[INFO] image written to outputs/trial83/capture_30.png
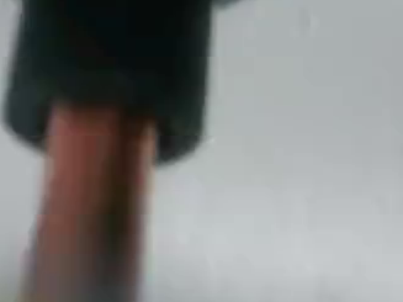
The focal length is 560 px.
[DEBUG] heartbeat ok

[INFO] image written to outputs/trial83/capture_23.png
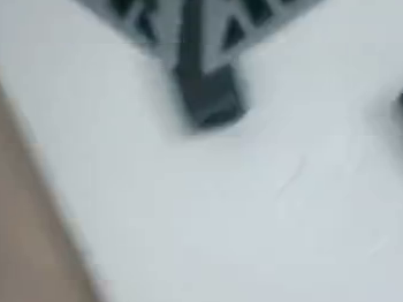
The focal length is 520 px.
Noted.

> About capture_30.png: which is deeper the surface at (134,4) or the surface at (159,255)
the surface at (159,255)
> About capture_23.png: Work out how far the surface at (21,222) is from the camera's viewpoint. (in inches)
about 10.4 inches
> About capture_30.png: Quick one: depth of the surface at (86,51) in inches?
about 3.6 inches
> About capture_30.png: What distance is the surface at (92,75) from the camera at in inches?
about 3.6 inches
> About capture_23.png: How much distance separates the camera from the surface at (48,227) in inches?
about 10.6 inches
